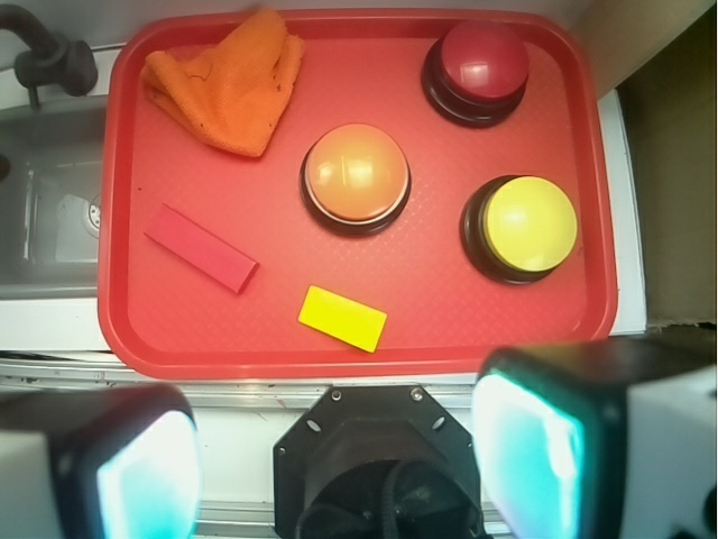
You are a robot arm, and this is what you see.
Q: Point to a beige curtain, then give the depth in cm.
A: beige curtain not found
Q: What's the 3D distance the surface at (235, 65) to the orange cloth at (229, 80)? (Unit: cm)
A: about 1.4 centimeters
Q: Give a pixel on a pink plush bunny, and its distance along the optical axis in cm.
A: not visible
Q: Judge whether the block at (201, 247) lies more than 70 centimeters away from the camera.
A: no
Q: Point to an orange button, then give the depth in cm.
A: (356, 175), 30.1 centimeters
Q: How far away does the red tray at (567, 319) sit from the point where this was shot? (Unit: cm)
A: about 32.2 centimeters
